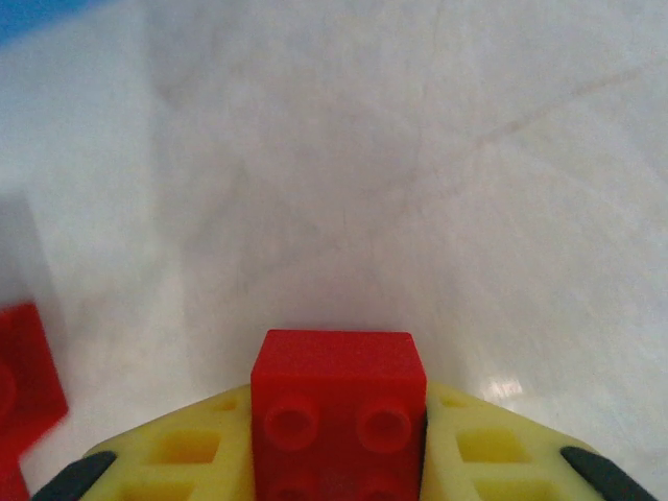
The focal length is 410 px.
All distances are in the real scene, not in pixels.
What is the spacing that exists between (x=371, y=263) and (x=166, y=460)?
0.054 m

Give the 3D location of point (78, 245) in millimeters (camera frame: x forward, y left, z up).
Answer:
(93, 57, 1)

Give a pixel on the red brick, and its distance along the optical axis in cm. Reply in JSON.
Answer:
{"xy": [339, 412], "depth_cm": 7.1}

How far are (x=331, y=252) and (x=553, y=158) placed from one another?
5.1 cm

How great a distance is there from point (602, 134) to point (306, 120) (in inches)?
2.40

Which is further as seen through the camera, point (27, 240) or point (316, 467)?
point (27, 240)

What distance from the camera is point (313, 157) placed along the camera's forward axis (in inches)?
3.42

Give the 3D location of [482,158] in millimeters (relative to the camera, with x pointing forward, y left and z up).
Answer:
(85, -32, 20)

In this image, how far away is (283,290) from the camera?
0.306ft

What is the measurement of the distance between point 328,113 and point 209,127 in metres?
0.025

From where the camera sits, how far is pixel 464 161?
0.281 feet

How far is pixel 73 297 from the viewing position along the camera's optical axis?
96 mm

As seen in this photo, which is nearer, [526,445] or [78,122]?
[526,445]

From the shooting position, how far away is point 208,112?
0.281 ft

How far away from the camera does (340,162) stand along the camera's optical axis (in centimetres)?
8.7

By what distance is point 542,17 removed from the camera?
7.9 cm

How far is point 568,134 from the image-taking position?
83mm
